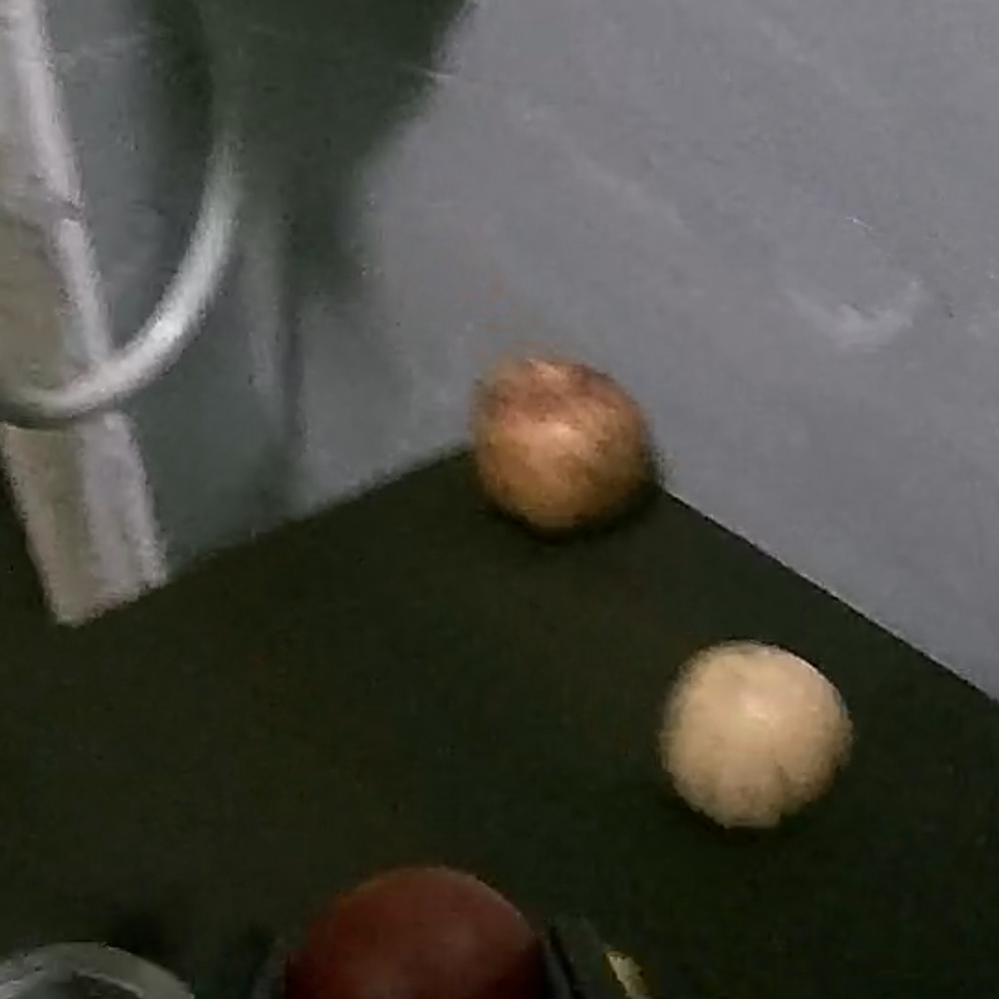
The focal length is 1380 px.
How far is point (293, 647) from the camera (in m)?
0.474
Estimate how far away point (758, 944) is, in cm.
36.1
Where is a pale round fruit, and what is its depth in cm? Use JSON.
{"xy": [760, 734], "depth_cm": 36.8}
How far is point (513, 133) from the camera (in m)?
0.505
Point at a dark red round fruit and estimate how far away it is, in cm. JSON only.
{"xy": [411, 990], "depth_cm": 13.2}
